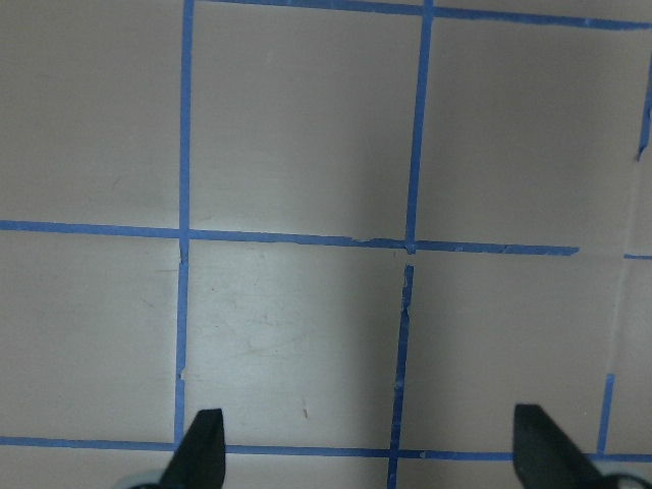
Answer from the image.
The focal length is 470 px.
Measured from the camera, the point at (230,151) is 483 millimeters away.
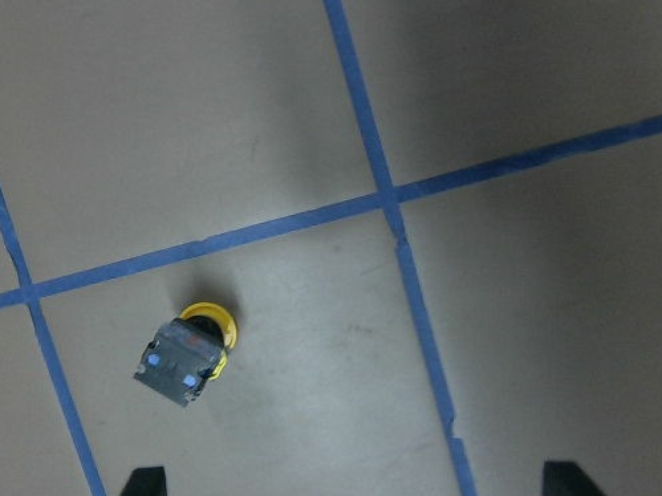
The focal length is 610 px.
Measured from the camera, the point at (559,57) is 353 millimeters away.
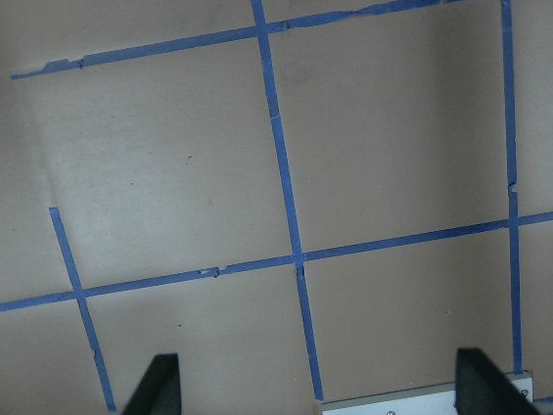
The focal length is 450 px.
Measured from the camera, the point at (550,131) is 466 millimeters away.
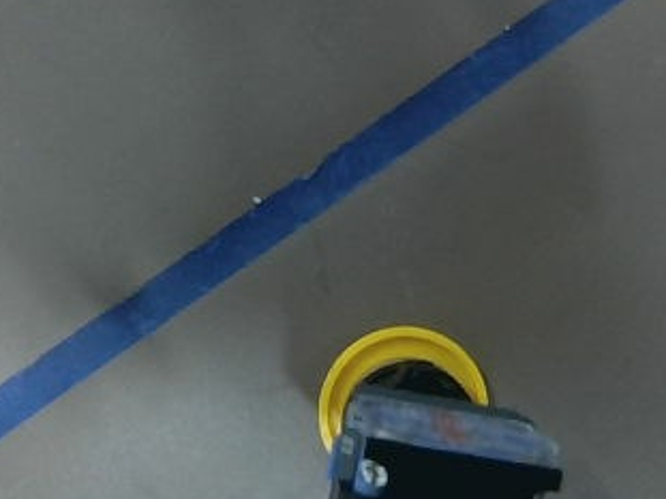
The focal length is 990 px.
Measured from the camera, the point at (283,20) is 220 millimeters away.
